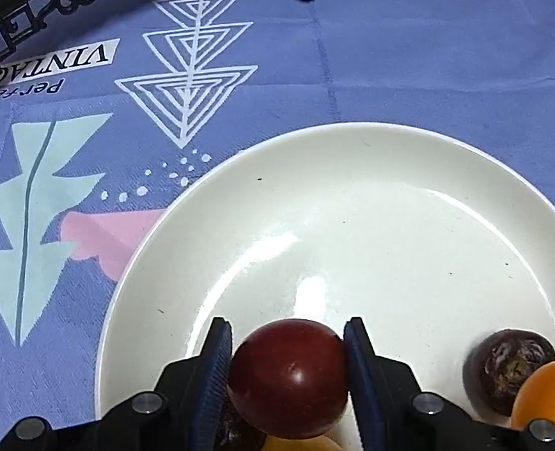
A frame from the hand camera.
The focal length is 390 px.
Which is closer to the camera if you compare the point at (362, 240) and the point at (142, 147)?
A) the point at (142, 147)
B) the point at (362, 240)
B
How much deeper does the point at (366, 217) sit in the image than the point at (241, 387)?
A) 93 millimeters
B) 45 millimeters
A
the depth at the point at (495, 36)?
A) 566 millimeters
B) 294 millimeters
B
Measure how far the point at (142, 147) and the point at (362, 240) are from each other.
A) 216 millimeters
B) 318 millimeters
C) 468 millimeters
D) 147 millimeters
D
